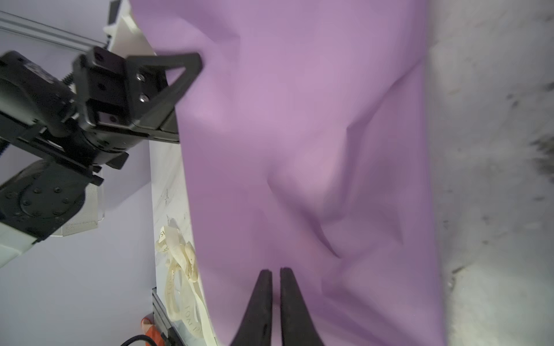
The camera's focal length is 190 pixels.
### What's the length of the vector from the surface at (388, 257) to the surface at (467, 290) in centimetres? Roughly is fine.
4 cm

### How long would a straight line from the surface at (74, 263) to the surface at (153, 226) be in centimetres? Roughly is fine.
20 cm

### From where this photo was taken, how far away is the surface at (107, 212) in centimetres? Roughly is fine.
59 cm

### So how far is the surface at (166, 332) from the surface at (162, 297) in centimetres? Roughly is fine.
8 cm

